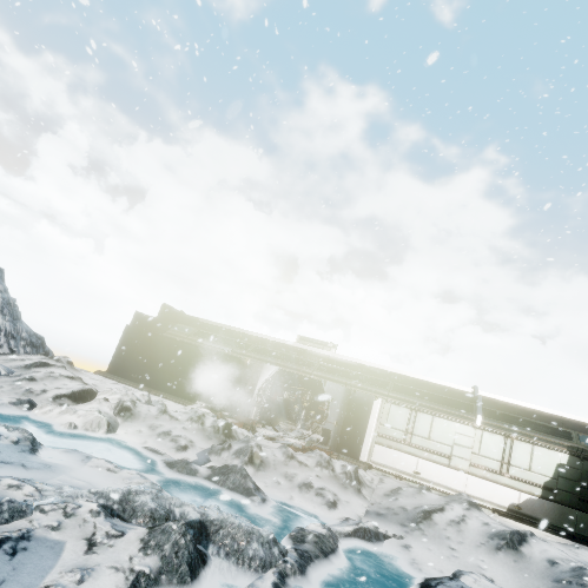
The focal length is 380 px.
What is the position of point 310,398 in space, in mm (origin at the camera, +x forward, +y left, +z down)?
(23603, -1075, 6791)

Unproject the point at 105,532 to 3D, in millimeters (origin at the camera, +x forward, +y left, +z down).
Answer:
(5079, 2550, 3261)

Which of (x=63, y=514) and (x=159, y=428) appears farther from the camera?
(x=159, y=428)

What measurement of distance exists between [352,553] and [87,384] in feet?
38.6

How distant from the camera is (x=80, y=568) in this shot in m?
4.42

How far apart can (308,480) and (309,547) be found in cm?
425

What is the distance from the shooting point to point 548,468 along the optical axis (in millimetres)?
13257

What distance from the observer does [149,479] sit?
28.8 feet

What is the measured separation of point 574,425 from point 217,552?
644 inches

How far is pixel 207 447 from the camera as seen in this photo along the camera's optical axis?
12528mm

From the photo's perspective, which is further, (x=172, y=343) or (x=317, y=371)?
(x=172, y=343)

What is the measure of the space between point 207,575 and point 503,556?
8170mm

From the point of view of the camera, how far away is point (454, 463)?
46.5ft

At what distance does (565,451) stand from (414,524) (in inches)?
290

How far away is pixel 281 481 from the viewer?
11224mm

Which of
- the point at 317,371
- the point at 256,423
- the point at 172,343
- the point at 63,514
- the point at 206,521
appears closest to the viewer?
the point at 63,514

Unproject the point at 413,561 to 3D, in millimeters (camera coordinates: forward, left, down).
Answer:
(8428, -2771, 6263)

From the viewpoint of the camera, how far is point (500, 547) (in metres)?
9.56

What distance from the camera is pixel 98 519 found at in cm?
533

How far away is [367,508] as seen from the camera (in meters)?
11.2

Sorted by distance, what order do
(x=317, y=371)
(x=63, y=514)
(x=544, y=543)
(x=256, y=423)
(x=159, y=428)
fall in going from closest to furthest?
(x=63, y=514)
(x=544, y=543)
(x=159, y=428)
(x=256, y=423)
(x=317, y=371)

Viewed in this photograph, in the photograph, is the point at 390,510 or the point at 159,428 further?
the point at 159,428

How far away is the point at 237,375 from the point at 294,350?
352 centimetres
